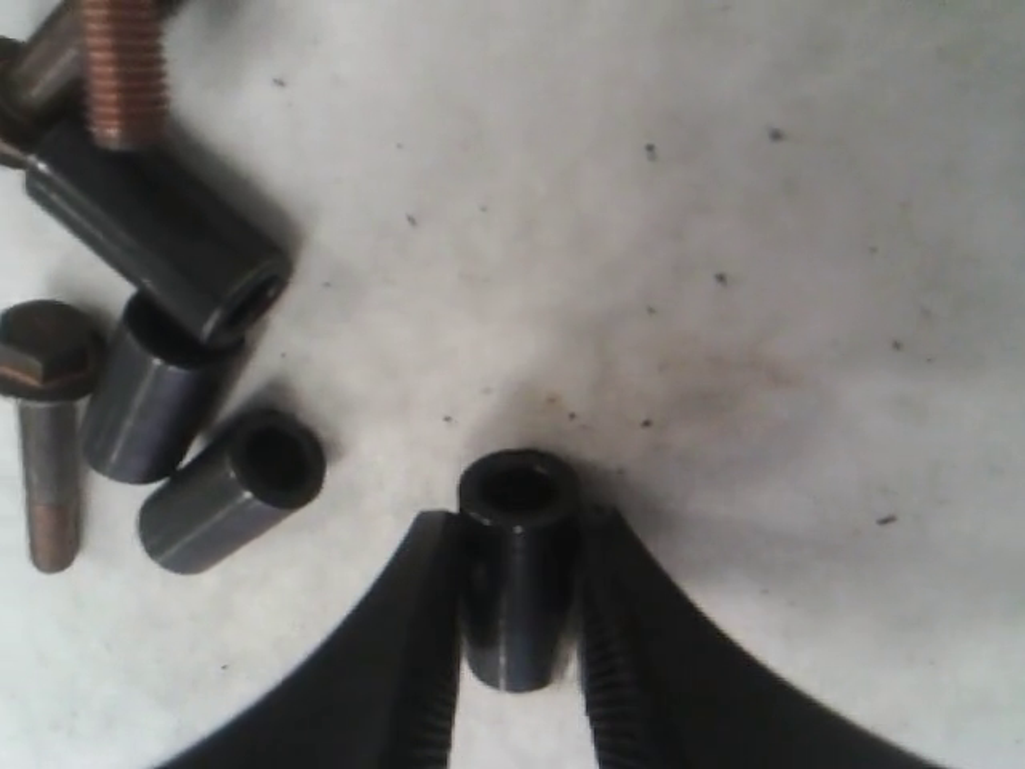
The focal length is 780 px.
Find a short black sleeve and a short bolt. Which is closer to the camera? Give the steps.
Short black sleeve: pixel (516, 617), depth: about 11.0 cm
Short bolt: pixel (48, 431), depth: about 14.8 cm
Comparison: 11.0 < 14.8
Closer to the camera: short black sleeve
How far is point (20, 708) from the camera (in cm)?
23.4
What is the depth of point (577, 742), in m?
0.147
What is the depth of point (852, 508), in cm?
10.5
